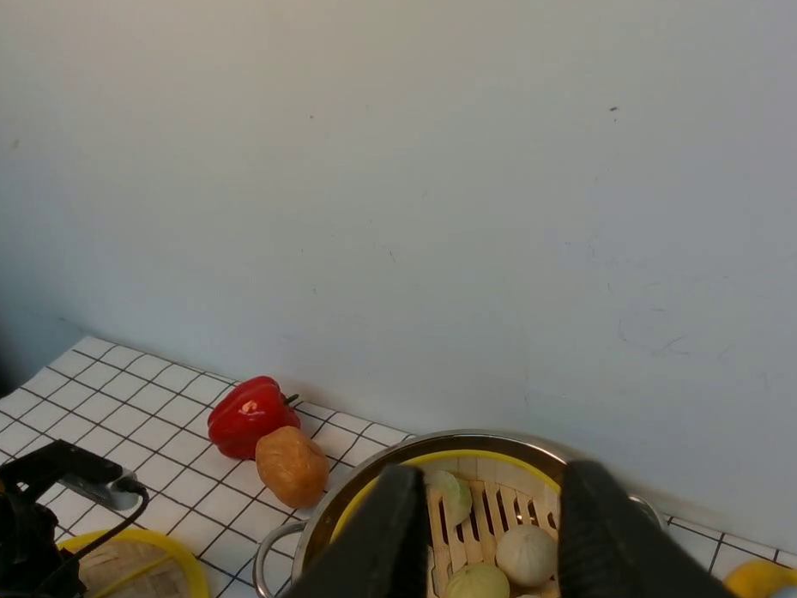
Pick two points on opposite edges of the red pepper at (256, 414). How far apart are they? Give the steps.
True size ≈ 8.5 cm
Edge pixels: (215, 443), (283, 396)
Size in pixels = √((283 − 215)² + (443 − 396)²) = 83 px
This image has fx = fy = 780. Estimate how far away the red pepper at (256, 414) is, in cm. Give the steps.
Distance = focal length × true size ÷ size in pixels = 780 × 8.5 ÷ 83 = 79.9 cm
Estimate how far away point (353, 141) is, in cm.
66.0
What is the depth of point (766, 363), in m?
0.606
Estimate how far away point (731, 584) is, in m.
0.656
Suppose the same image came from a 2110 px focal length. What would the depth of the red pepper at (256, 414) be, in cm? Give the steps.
Distance = focal length × true size ÷ size in pixels = 2110 × 8.5 ÷ 83 = 216.1 cm
